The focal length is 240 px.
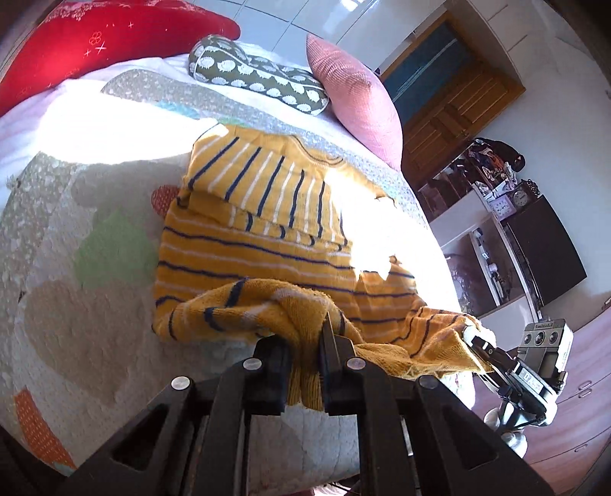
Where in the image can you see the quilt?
(76,304)

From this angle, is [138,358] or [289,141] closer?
[138,358]

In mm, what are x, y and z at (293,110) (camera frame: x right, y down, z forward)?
(-28, -410, 567)

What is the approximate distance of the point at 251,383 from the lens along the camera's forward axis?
74mm

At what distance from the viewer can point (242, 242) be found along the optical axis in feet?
0.841

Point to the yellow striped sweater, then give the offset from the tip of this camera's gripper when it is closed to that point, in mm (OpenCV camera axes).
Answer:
(252, 244), offset (-58, -49, 131)

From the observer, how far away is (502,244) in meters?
1.225

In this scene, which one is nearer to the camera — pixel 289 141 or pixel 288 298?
pixel 288 298

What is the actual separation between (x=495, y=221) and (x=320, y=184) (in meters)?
1.552

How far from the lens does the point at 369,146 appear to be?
2.193 ft

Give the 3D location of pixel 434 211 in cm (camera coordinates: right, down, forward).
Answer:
(127.0, -44.5, 202.4)

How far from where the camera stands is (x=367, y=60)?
66.59 inches

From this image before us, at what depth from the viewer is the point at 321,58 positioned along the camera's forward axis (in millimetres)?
514

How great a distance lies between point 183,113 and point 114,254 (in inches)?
11.51

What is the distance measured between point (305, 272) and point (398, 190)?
48.5cm

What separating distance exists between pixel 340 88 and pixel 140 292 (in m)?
0.592

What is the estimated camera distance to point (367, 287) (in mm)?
311

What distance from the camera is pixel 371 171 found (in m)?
0.590
